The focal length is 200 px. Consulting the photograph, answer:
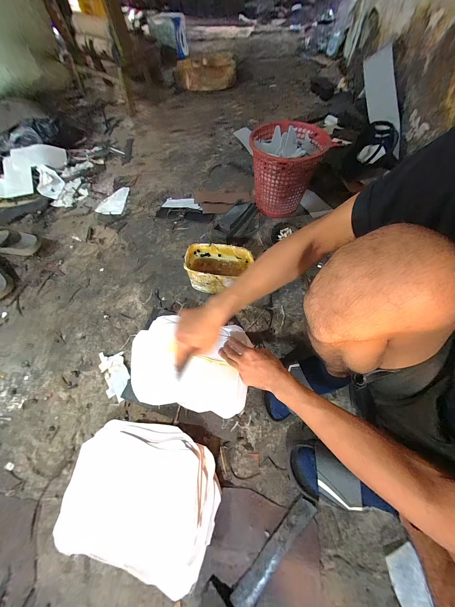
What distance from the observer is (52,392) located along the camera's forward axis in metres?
0.567

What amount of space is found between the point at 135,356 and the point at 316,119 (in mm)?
1510

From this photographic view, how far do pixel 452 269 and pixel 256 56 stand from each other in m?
2.678

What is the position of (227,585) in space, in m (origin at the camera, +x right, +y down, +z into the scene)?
(0.000, 0.548, 0.398)

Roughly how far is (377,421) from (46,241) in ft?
3.962

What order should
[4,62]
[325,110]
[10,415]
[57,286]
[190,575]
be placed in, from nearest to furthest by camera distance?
[190,575], [10,415], [57,286], [325,110], [4,62]

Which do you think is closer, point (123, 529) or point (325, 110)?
point (123, 529)

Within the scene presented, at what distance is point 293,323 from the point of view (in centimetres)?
63.1

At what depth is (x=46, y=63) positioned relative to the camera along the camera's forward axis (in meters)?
1.312

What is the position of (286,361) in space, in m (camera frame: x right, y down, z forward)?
(0.164, 0.161, 0.563)

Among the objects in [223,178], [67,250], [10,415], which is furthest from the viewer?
[223,178]

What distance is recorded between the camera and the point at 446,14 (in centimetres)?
69.6

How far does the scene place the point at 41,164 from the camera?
100.1 cm

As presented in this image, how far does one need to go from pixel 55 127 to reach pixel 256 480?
1774 millimetres

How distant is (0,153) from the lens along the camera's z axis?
3.346 feet

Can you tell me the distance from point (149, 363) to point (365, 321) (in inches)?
19.04

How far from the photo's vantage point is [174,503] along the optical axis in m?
0.416

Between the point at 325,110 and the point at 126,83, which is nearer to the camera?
the point at 325,110

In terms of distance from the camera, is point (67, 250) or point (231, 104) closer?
point (67, 250)

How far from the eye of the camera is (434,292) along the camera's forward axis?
5.59 inches

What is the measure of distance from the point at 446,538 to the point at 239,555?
1.278 feet

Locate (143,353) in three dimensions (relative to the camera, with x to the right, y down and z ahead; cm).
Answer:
(-21.5, 12.7, 52.1)

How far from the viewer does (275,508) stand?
1.425ft
